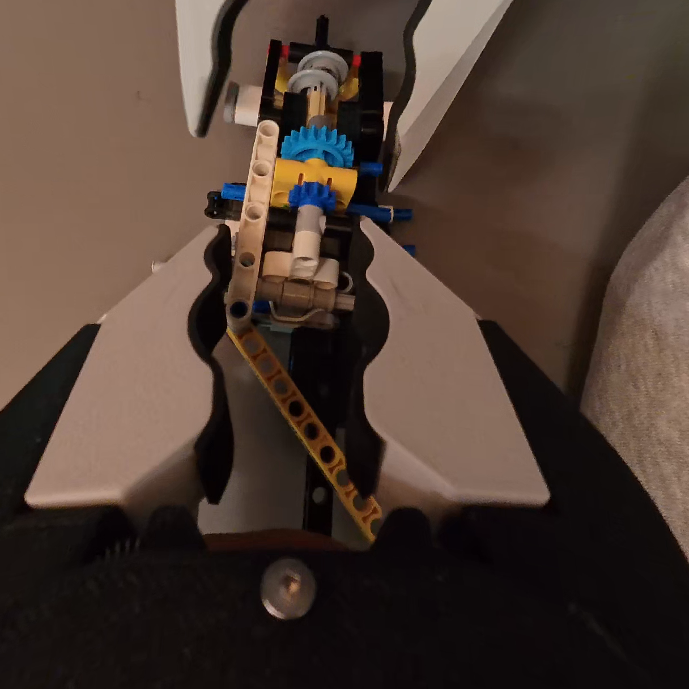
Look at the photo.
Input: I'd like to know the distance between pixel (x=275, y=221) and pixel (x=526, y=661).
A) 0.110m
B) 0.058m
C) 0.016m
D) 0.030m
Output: A) 0.110m
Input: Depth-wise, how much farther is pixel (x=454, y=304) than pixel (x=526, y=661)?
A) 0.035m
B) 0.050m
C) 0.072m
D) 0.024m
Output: B) 0.050m
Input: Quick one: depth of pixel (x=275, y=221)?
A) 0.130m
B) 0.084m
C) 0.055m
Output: A) 0.130m
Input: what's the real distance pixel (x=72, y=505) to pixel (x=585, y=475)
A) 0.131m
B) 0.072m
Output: B) 0.072m
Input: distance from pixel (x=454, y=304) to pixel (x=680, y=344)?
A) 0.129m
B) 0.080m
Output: B) 0.080m
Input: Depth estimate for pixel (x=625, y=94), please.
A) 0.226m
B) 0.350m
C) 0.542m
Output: A) 0.226m
